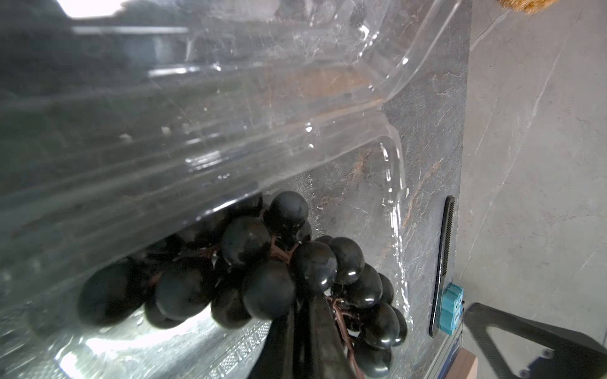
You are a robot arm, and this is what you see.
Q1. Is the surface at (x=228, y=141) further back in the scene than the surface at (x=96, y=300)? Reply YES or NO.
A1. YES.

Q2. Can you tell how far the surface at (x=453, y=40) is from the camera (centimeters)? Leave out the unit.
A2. 26.4

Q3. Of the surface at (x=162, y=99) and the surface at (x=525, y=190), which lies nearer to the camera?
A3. surface at (x=162, y=99)

